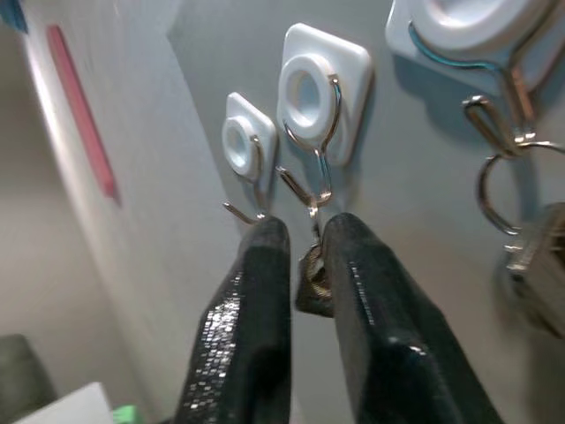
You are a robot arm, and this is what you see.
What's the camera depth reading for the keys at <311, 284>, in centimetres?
10.7 cm

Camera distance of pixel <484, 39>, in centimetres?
7.2 cm

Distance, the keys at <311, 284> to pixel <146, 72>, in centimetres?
26.9 cm

